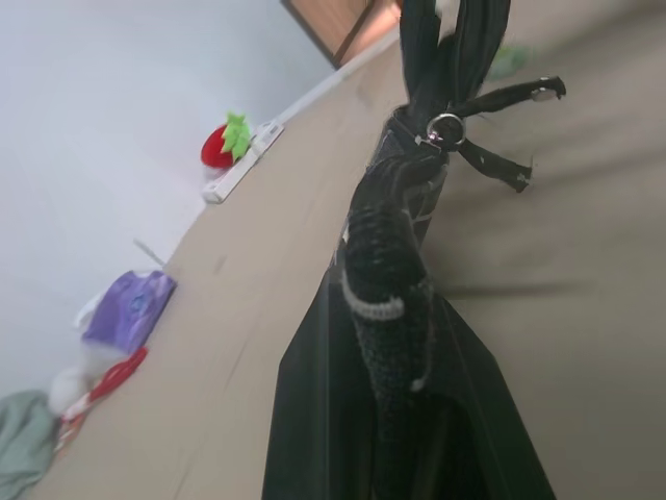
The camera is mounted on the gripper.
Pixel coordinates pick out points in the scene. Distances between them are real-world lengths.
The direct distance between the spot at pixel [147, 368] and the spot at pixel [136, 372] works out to 2.3 centimeters.
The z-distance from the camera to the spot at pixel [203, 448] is 26.3 centimeters.
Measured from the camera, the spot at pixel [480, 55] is 12.8 centimeters away.
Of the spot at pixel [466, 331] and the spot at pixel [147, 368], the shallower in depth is the spot at pixel [466, 331].
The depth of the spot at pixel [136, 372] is 44.7 centimeters.
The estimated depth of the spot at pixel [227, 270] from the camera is 45.5 centimeters.
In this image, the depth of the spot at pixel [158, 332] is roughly 48.3 centimeters.
